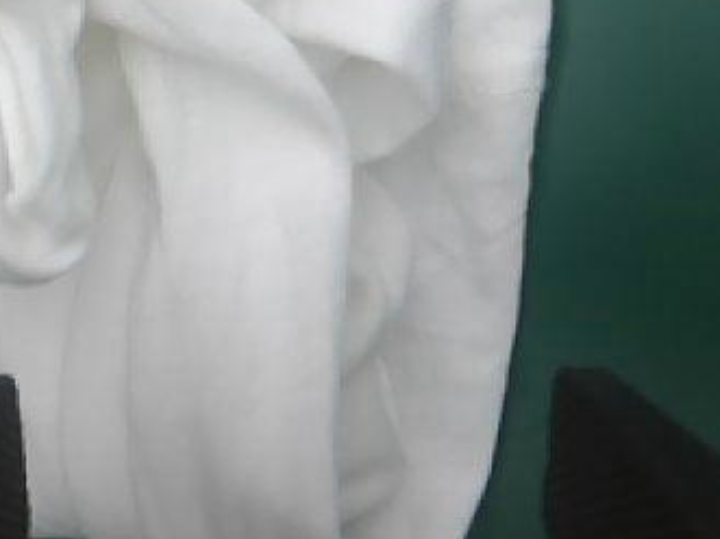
**Looking at this photo, is point (501, 181) or point (305, 453) farther from where the picture was taken?**
Point (501, 181)

**Give me the depth of the T-shirt at (179, 177). [inches]**
5.9 inches

**Depth estimate for point (299, 420), please. [inches]**
5.9 inches

